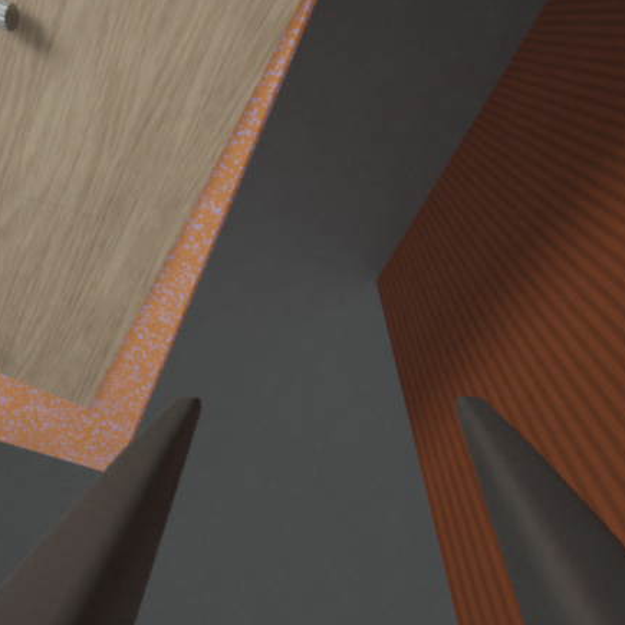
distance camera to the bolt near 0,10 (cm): 25
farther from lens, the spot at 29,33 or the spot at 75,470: spot at 75,470
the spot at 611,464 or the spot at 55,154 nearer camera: spot at 55,154
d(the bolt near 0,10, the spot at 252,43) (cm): 13
